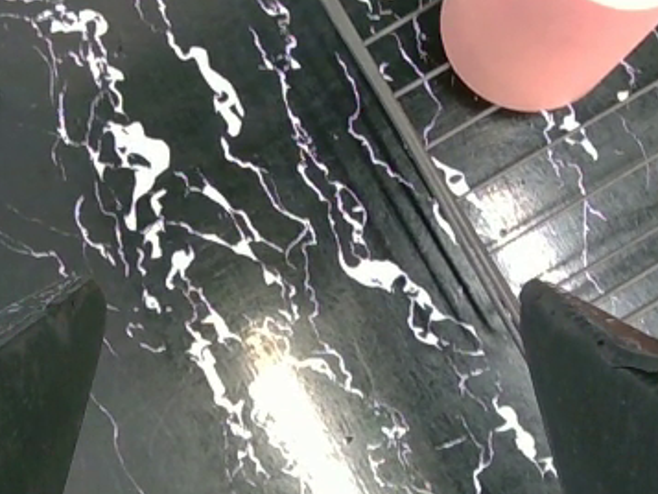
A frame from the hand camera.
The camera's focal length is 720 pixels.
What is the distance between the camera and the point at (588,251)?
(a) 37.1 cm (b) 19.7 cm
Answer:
(a) 37.1 cm
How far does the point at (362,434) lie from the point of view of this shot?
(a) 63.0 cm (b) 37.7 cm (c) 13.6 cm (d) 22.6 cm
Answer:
(b) 37.7 cm
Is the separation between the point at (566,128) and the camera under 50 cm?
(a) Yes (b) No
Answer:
(a) Yes
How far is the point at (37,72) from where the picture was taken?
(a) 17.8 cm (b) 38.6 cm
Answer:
(b) 38.6 cm
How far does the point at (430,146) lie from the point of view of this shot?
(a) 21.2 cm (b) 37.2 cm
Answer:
(b) 37.2 cm
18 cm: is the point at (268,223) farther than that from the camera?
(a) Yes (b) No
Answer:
(a) Yes
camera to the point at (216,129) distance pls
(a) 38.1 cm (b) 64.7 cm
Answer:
(a) 38.1 cm
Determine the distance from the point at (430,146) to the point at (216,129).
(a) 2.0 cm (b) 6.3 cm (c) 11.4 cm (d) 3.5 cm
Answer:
(c) 11.4 cm
